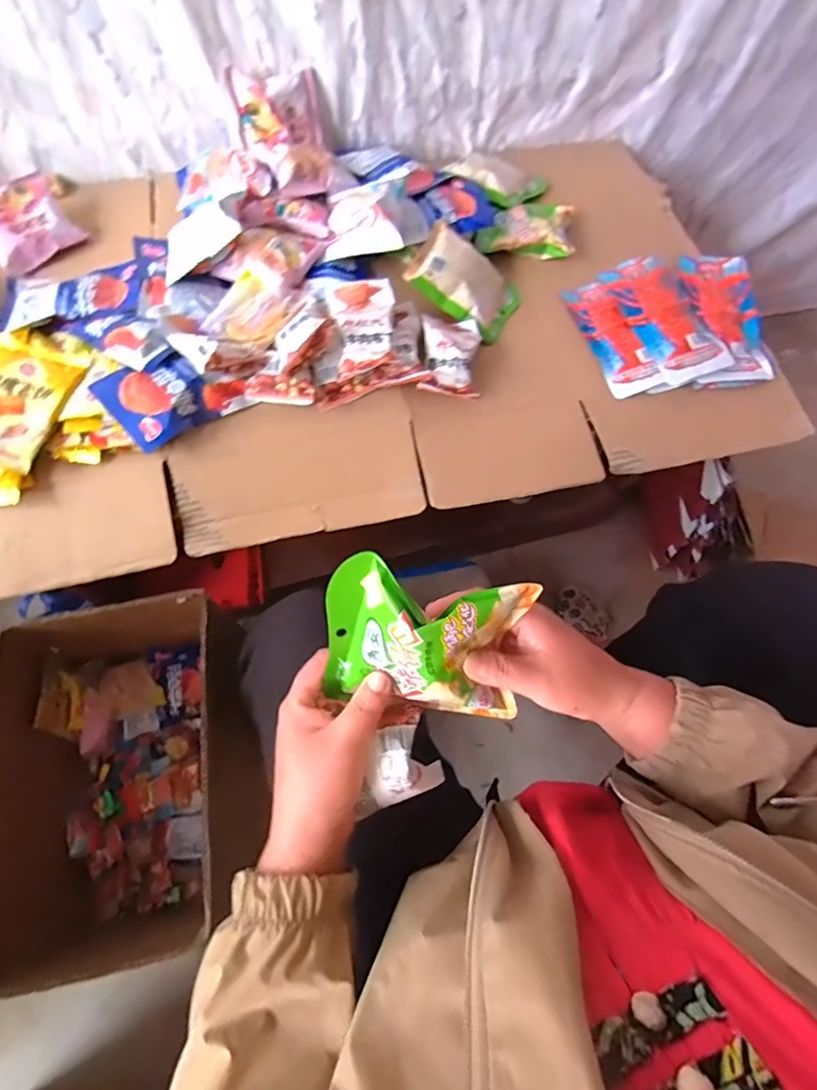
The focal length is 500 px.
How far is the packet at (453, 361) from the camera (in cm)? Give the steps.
Endpoints: (449, 322), (449, 394)
Actual size ≈ 9.0 cm
Size in pixels = 394 − 322 = 72 px
Distance = focal length × actual size ÷ size in pixels = 500 × 9.0 ÷ 72 = 62.5 cm
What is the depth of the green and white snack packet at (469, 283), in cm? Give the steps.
Endpoints: (420, 248), (508, 319)
Actual size ≈ 15.0 cm
Size in pixels = √((508 − 420)² + (319 − 248)²) = 113 px
Distance = focal length × actual size ÷ size in pixels = 500 × 15.0 ÷ 113 = 66.4 cm
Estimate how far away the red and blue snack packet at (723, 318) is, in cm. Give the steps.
Endpoints: (717, 256), (735, 387)
Actual size ≈ 17.6 cm
Size in pixels = √((735 − 717)² + (387 − 256)²) = 132 px
Distance = focal length × actual size ÷ size in pixels = 500 × 17.6 ÷ 132 = 66.7 cm
